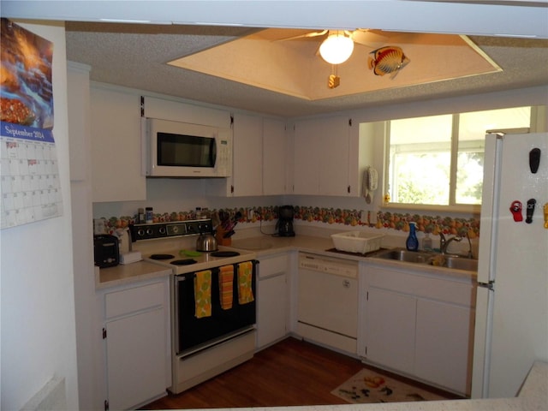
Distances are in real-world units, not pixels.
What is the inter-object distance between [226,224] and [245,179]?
17.6 inches

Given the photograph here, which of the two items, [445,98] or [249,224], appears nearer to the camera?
[445,98]

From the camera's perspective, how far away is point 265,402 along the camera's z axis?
2.57 m

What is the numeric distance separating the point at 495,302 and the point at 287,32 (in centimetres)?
203

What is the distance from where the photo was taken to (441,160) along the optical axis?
3.33m

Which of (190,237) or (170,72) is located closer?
(170,72)

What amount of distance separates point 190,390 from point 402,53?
2.70 metres

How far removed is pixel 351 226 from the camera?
12.5 feet

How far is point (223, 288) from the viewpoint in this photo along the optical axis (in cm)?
282

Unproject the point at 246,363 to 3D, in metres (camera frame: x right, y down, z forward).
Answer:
(-0.23, 1.28, 3.11)

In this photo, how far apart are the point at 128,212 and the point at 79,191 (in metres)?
0.91

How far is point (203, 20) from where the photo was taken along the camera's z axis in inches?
34.7

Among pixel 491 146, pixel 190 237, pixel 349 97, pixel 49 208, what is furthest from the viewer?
pixel 190 237

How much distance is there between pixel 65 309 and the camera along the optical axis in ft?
3.47

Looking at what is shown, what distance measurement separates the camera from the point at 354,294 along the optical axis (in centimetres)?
309

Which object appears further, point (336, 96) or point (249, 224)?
point (249, 224)

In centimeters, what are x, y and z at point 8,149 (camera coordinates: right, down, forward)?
(-55, -12, 79)

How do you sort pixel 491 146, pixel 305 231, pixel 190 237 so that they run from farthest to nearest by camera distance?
pixel 305 231, pixel 190 237, pixel 491 146

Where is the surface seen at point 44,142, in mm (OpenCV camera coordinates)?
(-551, -151, 920)

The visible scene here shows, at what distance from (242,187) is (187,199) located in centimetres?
50

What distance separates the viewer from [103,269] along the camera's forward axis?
8.26 feet

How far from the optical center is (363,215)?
3.71m

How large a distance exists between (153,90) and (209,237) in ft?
4.03
